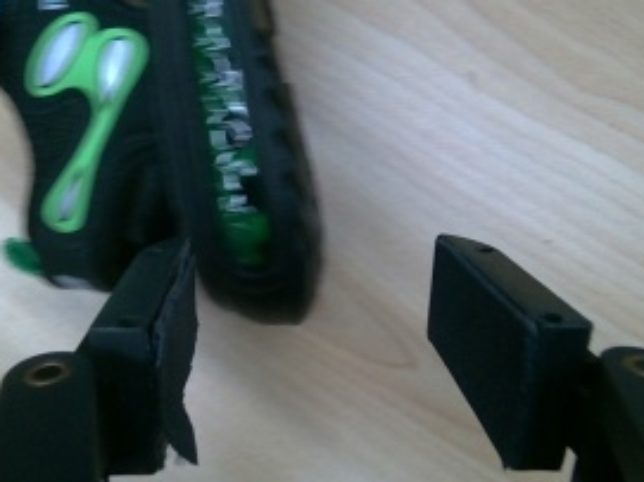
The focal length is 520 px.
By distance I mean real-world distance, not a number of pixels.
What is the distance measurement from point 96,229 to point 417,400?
0.395 ft

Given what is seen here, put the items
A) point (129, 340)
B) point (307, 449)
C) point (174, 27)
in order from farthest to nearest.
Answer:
point (307, 449) → point (174, 27) → point (129, 340)

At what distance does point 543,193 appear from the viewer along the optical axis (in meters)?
0.197

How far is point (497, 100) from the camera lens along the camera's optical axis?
200 millimetres

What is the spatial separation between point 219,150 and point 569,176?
138mm

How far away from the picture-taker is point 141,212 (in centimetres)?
14.1

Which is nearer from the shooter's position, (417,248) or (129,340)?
(129,340)

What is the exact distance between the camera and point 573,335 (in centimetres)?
7.4

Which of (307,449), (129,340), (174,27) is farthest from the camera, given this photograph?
(307,449)

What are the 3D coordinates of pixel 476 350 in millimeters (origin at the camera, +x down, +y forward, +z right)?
(18, 90, 26)

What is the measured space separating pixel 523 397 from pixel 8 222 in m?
0.175

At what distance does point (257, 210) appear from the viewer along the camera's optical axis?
0.405ft

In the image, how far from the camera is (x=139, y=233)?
0.460 ft

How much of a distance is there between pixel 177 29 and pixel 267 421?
12.7cm

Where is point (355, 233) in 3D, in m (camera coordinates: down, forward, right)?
(-0.003, 0.188, 0.011)

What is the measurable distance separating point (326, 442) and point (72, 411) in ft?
0.438

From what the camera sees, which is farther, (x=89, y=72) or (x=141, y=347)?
(x=89, y=72)

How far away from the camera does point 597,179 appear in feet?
0.655

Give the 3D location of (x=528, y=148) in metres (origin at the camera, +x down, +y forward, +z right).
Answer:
(-0.034, 0.199, 0.076)

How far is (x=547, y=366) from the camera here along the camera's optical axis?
0.246ft

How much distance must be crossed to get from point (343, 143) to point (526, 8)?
0.090 m

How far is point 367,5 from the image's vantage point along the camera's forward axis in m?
0.199
